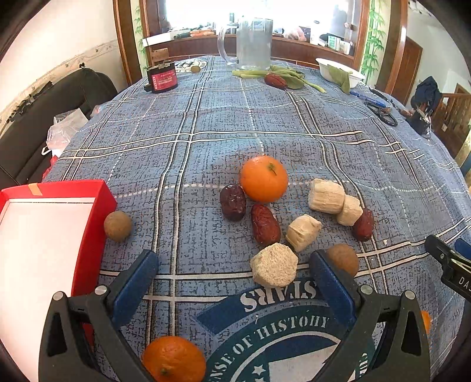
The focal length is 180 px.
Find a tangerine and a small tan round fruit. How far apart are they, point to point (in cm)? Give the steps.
Tangerine: at (264, 177), depth ≈ 10.8 cm
Small tan round fruit: at (118, 224), depth ≈ 10.1 cm
Offset in the image plane ≈ 9.9 cm
Depth offset = 10.8 - 10.1 = 0.7 cm
Total distance = √(offset in the image plane² + depth offset²) = √(9.9² + 0.7²) = 9.9 cm
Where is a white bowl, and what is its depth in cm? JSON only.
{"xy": [355, 77], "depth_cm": 28.4}
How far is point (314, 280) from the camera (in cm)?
9.5
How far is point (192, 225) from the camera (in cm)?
11.7
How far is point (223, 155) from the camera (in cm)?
15.8
